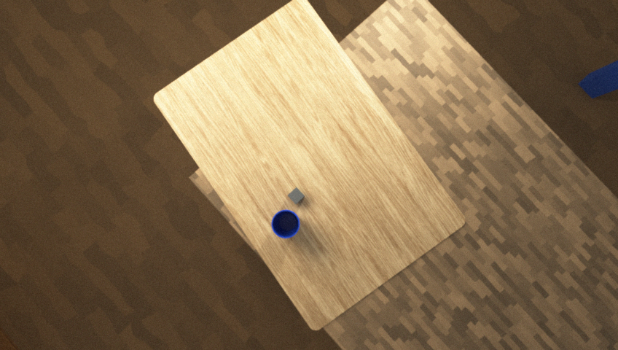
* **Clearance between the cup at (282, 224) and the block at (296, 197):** 0.019m
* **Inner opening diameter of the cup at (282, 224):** 0.056m
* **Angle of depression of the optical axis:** 86°
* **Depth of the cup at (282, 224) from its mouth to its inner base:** 0.092m
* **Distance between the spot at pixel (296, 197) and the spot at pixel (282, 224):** 0.074m
